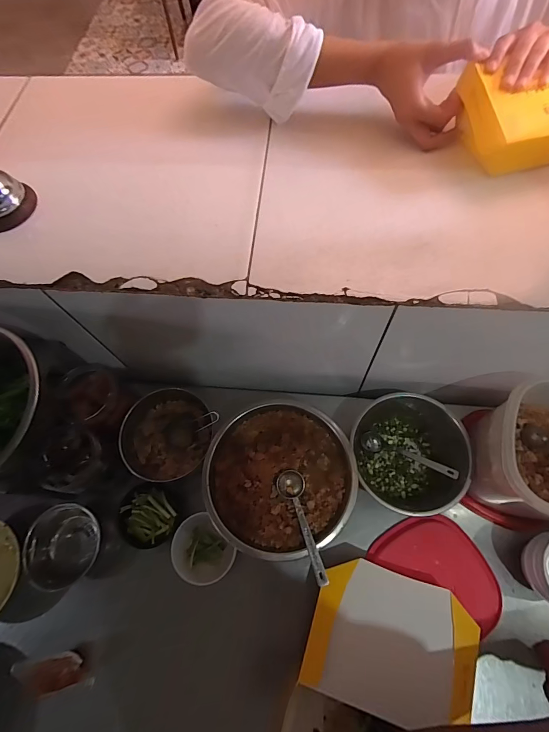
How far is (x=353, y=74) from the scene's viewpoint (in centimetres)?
44.9

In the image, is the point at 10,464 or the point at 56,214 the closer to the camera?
the point at 10,464

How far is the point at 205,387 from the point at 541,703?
64.3 cm

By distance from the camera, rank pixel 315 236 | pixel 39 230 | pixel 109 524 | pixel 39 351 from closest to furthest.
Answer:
pixel 315 236
pixel 39 230
pixel 39 351
pixel 109 524

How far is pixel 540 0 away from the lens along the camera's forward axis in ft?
1.651

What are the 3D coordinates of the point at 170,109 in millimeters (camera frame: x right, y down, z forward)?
(-148, -366, 523)

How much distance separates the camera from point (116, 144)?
0.515 metres

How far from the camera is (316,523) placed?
0.498 meters

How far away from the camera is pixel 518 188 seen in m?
0.431

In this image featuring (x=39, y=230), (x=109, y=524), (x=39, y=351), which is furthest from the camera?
(x=109, y=524)

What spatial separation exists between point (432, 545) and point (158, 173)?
657mm

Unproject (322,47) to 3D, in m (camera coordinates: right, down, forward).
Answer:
(0.057, -0.380, 0.436)

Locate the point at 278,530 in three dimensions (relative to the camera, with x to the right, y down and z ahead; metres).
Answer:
(0.006, 0.222, 0.494)

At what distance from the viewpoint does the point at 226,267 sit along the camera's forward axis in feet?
1.372

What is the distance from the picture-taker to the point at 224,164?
1.595ft

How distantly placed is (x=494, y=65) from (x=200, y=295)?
414mm

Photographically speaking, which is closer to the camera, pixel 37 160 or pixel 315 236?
pixel 315 236

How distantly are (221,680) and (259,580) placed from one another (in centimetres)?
15.0

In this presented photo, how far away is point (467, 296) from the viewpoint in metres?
0.381

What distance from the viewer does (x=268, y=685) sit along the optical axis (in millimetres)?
634

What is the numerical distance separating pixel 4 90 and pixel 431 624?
42.01 inches

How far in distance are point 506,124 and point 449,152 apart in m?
0.075

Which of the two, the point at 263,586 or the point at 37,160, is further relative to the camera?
the point at 263,586
